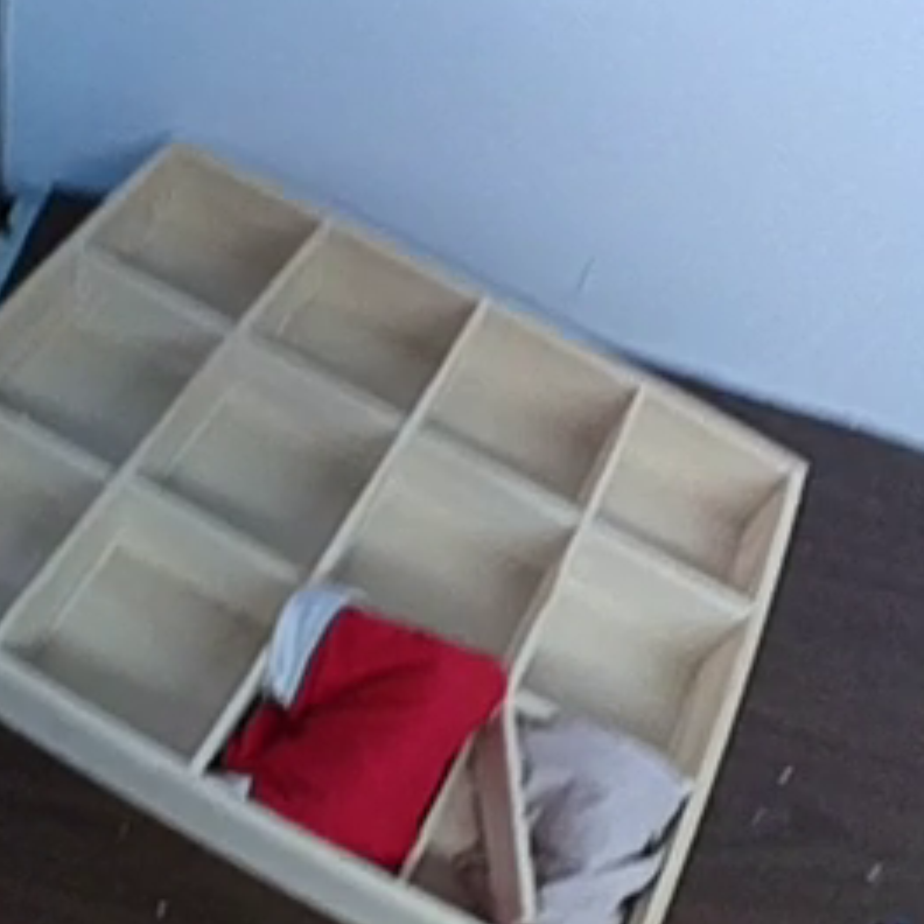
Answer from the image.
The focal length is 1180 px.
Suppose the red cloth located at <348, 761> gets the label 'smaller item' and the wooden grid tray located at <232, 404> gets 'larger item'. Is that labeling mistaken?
No.

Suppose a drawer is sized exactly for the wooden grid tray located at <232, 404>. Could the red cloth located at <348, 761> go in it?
Yes.

